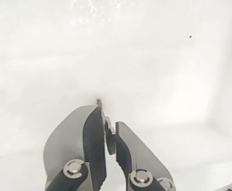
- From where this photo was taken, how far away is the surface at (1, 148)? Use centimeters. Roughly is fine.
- 14 cm
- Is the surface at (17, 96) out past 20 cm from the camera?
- nope
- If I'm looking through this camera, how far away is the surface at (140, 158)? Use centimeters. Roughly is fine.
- 10 cm
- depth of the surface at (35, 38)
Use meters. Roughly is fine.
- 0.12 m
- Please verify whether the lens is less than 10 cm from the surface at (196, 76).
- nope
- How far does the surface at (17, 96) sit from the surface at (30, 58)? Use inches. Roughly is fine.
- 1 in
